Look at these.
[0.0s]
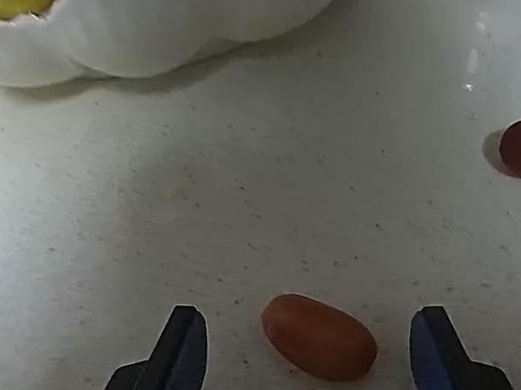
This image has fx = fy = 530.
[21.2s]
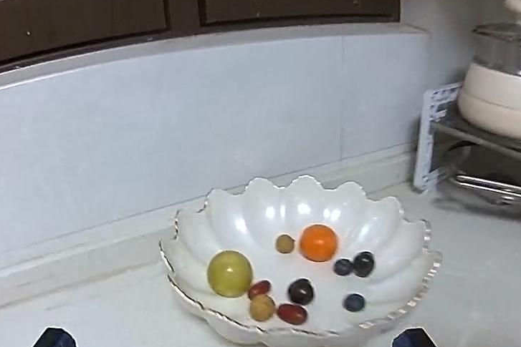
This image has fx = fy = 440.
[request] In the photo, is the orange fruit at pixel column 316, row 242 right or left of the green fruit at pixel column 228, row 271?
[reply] right
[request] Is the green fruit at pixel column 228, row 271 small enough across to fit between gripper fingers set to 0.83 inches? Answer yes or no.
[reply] No.
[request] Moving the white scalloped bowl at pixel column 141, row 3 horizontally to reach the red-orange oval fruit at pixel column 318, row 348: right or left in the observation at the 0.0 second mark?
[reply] right
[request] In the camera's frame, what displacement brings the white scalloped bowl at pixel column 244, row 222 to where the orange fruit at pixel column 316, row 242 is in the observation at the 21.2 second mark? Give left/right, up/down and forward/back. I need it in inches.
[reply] 3.2 to the right / 0.8 down / 1.8 back
